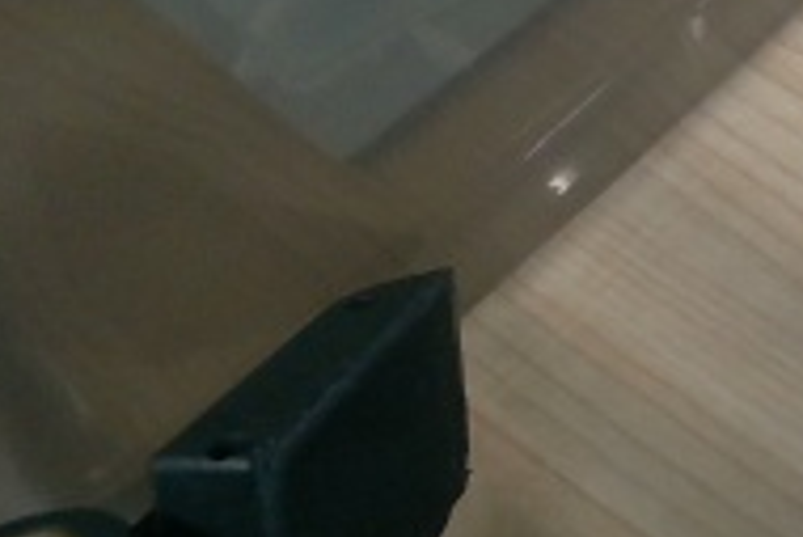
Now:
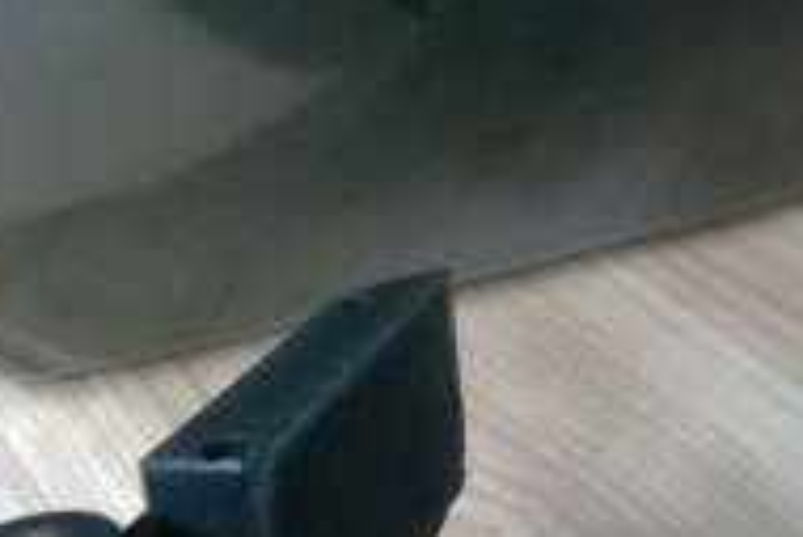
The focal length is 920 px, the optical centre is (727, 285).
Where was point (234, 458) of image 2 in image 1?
on the gripper
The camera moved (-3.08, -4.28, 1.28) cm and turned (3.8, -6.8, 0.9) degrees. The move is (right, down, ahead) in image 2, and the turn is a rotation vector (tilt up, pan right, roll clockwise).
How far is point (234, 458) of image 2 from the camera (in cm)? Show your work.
Match in image 1: it moves with the camera, so can't triangulate
Depth ~ 6.3 cm
